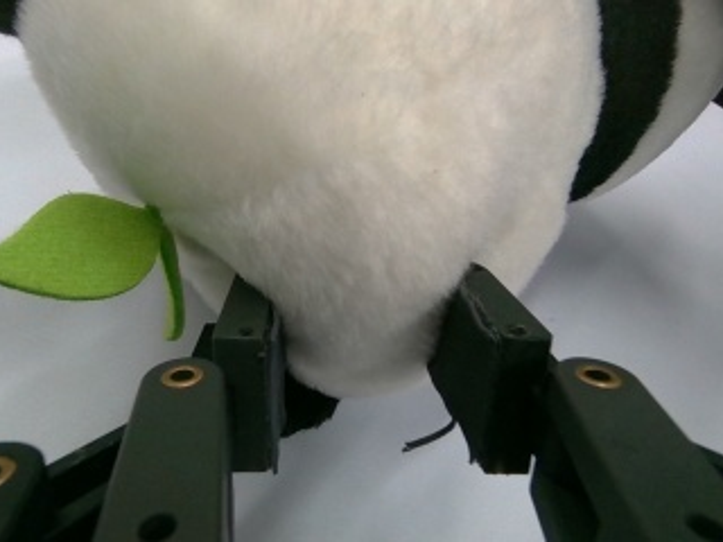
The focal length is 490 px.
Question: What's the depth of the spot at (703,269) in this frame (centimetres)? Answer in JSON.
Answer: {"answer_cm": 25.9}

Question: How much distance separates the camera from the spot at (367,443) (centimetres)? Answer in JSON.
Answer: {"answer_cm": 13.7}

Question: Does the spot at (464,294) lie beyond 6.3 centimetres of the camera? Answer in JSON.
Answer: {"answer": true}

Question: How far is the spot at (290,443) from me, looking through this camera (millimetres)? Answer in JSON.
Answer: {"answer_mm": 128}

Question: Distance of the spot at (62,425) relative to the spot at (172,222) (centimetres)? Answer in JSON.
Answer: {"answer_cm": 6.1}

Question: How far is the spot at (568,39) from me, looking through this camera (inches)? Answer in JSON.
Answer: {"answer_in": 4.4}

